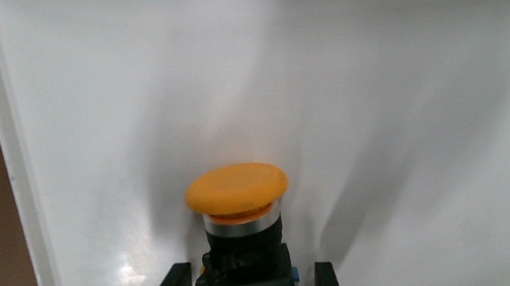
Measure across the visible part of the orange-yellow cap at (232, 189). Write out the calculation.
Physical span ≈ 3.7 cm
Edges: (185, 199), (286, 179)
Span in the image = √((286 - 185)² + (199 - 179)²) = 103 px
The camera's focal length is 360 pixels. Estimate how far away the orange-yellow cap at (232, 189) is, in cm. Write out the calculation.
Depth = focal length × physical span / span in the image = 360 × 3.7 / 103 = 12.9 cm
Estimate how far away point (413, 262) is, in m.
0.166
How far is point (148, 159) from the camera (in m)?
0.148
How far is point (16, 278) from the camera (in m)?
0.161
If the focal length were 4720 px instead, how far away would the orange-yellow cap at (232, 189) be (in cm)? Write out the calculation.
Depth = focal length × physical span / span in the image = 4720 × 3.7 / 103 = 169.6 cm
